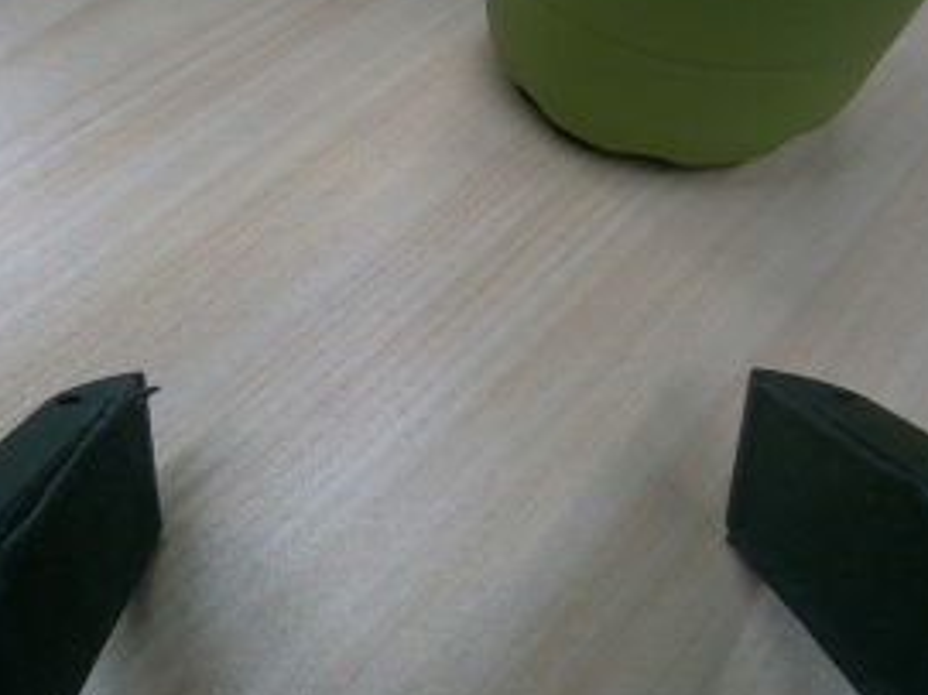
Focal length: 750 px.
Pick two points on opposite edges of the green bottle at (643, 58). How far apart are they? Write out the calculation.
Physical span ≈ 6.0 cm
Edges: (501, 58), (878, 58)
Span in the image = 878 − 501 = 377 px
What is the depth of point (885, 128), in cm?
14.2
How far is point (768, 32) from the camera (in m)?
0.106
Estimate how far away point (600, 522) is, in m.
0.104
